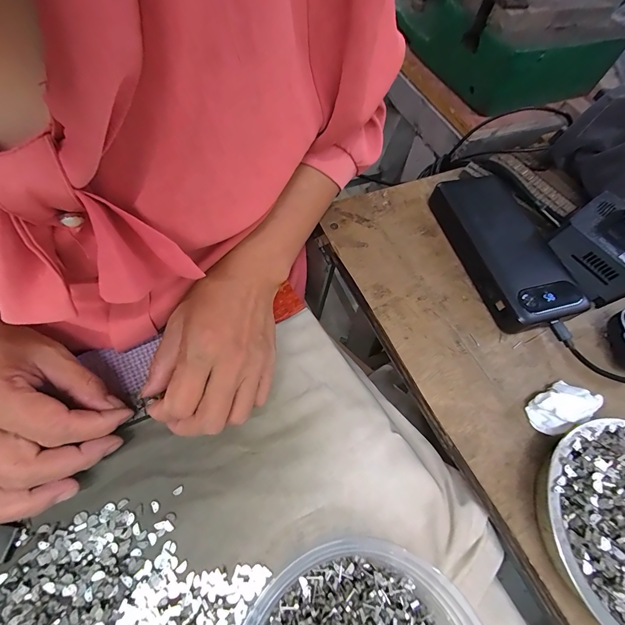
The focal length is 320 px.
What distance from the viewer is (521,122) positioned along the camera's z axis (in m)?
0.458

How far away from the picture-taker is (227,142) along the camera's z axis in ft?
0.545

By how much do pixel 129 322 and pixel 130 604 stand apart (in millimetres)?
168

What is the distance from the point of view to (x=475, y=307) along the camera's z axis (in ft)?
0.891

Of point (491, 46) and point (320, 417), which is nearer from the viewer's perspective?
point (320, 417)

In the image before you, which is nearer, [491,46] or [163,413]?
[163,413]

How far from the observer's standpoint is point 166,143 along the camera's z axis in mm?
147

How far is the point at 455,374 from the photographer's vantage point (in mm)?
240

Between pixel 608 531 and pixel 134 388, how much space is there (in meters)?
0.314

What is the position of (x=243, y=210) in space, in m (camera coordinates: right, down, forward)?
(-0.042, -0.062, 0.193)

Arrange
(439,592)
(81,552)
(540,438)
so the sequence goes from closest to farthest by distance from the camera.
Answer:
(439,592) → (81,552) → (540,438)

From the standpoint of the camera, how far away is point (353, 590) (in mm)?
174

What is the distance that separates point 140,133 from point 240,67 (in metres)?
0.056

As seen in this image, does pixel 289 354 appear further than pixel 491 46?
No

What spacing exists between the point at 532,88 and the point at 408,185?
0.959ft

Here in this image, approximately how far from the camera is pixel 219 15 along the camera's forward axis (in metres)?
0.133

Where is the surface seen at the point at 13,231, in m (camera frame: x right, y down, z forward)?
(-0.142, -0.039, 0.151)

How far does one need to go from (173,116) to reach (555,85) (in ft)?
1.771

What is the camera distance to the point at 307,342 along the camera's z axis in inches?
10.72

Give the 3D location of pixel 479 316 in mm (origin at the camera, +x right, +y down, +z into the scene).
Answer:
(140, 4, 266)

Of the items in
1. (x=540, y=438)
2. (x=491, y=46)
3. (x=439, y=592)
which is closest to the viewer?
(x=439, y=592)

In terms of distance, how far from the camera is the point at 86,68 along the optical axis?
0.110m

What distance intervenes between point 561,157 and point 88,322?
1.550 feet
